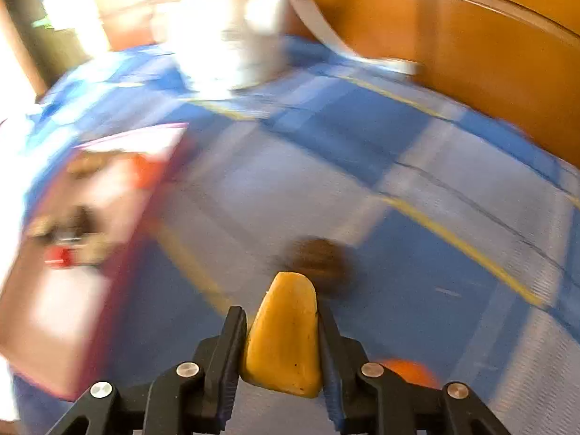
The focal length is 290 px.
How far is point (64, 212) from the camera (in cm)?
30.0
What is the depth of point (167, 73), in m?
0.462
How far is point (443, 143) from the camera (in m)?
0.263
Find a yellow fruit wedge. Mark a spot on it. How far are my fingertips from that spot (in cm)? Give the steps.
Where the fingertips would meet: at (281, 317), depth ≈ 12.9 cm
Yellow fruit wedge: at (281, 351), depth ≈ 8.8 cm
Ahead = object depth - fingertip depth = 8.8 - 12.9 = -4.1 cm
Right of the fingertips ≈ 0.0 cm
Down from the fingertips ≈ 0.0 cm
Total distance = √(ahead² + right² + down²) = √((-4.1)² + 0.0² + 0.0²) = 4.1 cm
